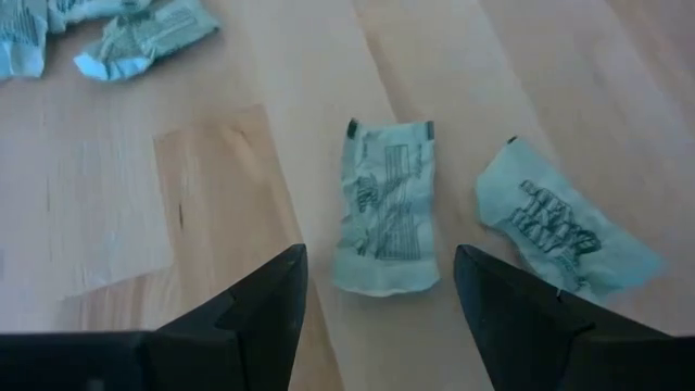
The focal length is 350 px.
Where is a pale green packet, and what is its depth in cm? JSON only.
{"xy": [384, 265], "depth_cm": 10.9}
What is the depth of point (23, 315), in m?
0.115
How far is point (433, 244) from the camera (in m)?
0.111
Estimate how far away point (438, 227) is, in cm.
11.4
